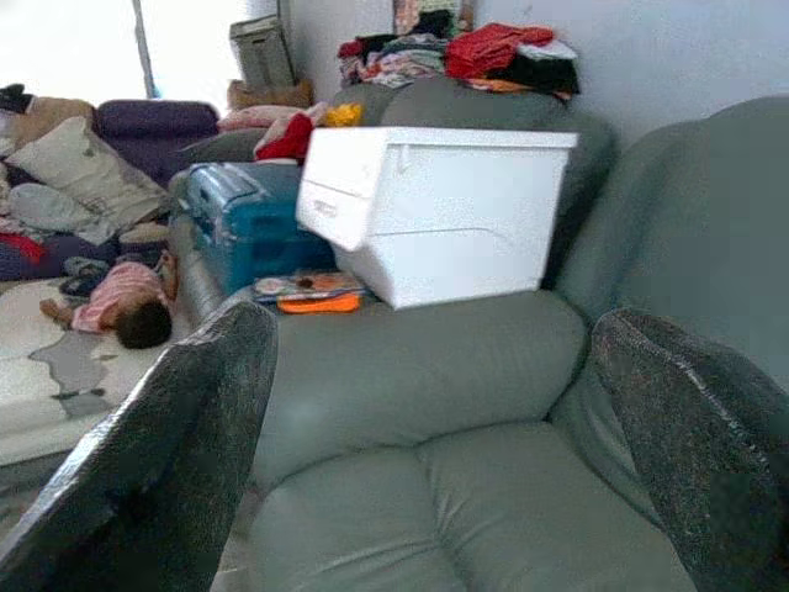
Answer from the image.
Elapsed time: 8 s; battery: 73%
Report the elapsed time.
8 s
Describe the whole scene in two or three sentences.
The view looks between two dark gripper fingers at a padded grey-green sofa in a cluttered, brightly lit room. A white box and a blue case sit by the sofa's arm, and clothes are heaped on top of the backrest. On the left, a small child in a pink top lies on a pale surface near pillows and cushions.
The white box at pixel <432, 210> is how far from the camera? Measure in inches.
The distance between the lens and the white box at pixel <432, 210> is 30.7 in.
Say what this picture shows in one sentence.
A gripper's two dark fingers reach over a grey-green sofa holding a white plastic box, with piles of clothes and a small child lying down in the background.
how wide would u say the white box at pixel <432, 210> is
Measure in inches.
The white box at pixel <432, 210> is approximately 10.9 in in width.
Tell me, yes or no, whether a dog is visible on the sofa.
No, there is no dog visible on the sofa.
